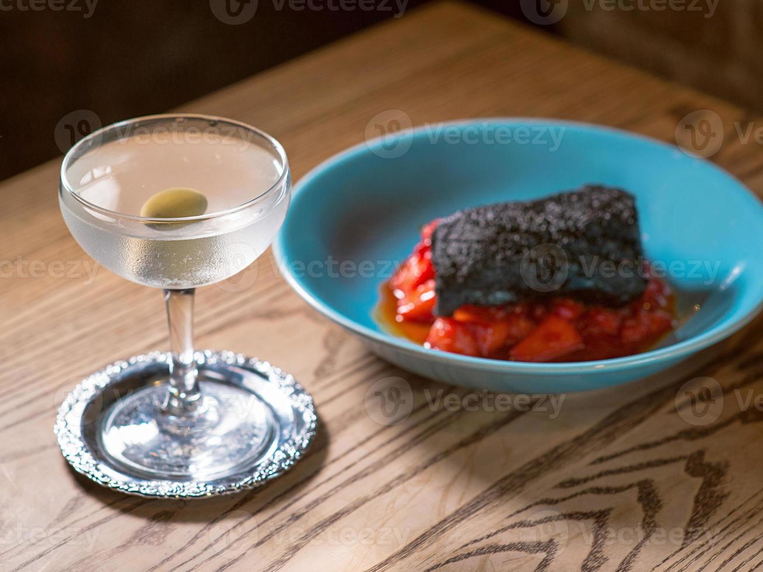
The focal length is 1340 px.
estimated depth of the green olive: 52.3cm
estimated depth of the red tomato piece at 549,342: 61.5cm
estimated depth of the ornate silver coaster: 54.0cm
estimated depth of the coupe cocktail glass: 50.0cm
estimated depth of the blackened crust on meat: 62.5cm
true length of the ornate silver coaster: 10.7cm
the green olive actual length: 2.6cm
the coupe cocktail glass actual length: 14.7cm
